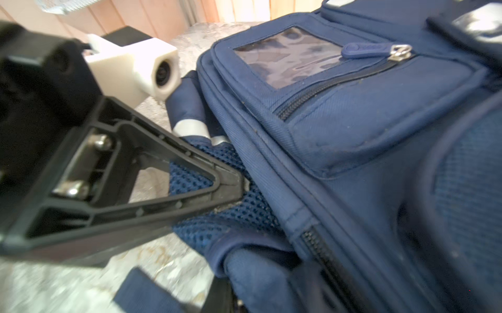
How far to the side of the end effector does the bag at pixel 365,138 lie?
6.2 centimetres right.
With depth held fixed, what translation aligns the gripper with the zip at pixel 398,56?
12.3 centimetres right, then 8.9 centimetres up.
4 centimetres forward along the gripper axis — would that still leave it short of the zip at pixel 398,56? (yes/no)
Yes.
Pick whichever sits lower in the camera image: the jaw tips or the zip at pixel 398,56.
The jaw tips.
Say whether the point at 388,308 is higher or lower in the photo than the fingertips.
Lower.
